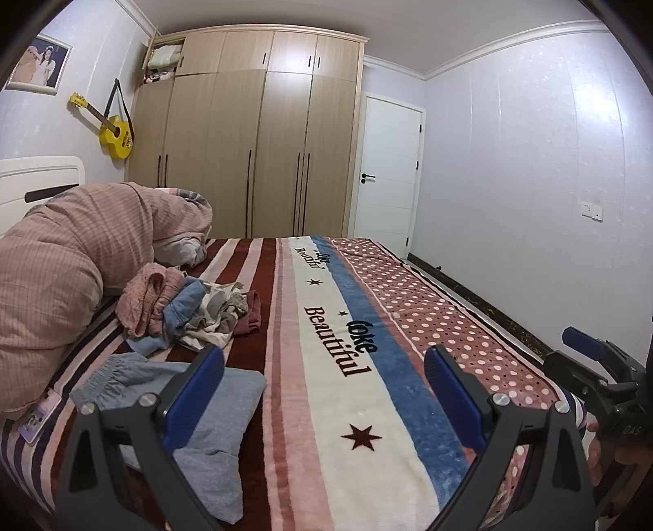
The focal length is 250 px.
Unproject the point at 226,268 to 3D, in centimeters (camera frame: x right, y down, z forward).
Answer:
(-38.6, -2.3, 93.2)

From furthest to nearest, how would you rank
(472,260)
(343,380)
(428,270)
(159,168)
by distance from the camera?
(428,270) → (472,260) → (159,168) → (343,380)

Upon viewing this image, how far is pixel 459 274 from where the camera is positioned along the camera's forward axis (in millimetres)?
2238

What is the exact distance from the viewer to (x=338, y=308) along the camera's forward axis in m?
0.696

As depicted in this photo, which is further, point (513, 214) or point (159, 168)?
point (159, 168)

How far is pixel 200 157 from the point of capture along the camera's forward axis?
1778mm

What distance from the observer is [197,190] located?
6.142 feet

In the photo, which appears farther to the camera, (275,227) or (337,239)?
(275,227)

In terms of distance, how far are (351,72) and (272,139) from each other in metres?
1.008

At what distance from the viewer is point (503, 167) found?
5.105 ft

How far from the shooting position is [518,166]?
138.4 cm

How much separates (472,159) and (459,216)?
1.976 ft

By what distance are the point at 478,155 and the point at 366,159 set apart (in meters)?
1.288

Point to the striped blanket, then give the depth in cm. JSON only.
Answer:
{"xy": [367, 408], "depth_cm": 36.0}

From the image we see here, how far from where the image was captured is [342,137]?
1.986m

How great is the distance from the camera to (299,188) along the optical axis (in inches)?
81.86

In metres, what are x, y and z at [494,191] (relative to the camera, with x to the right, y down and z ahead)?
(1.457, -0.713, 1.704)

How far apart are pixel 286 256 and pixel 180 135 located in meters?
1.652
